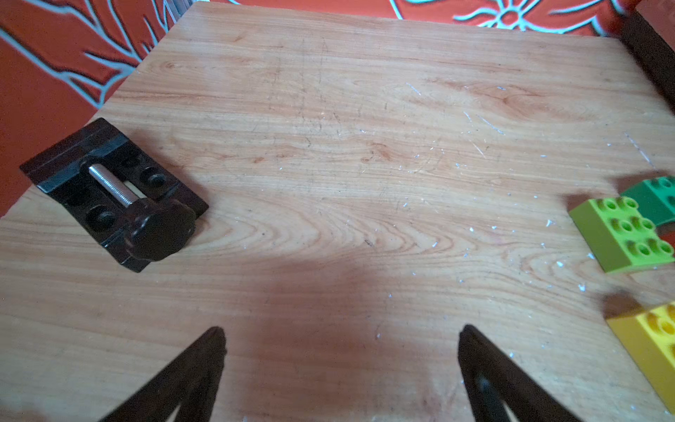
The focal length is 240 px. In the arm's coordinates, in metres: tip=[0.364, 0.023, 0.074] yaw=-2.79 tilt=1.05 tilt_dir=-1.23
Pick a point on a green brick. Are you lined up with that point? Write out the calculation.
Green brick: pixel (612, 242)
Spot straight below the gripper: (339, 349)
Gap right in the picture ≈ 0.187 m
Gap up in the picture ≈ 0.058 m
Picture right, in the arm's axes = (cos(yaw), sin(yaw)) = (cos(-2.79), sin(-2.79)) = (-0.939, -0.344)
Picture up, in the arm's axes = (-sin(yaw), cos(yaw)) = (0.344, -0.939)
Move = gap right × picture right + gap up × picture up = 0.187 × (-0.939, -0.344) + 0.058 × (0.344, -0.939) = (-0.156, -0.119) m
Goal = tip + move = (0.364, 0.023) + (-0.156, -0.119) = (0.208, -0.096) m
Distance to move = √((-0.156)² + (-0.119)²) = 0.196 m
Lined up (within 0.02 m)? 0.196 ≥ 0.02, so no
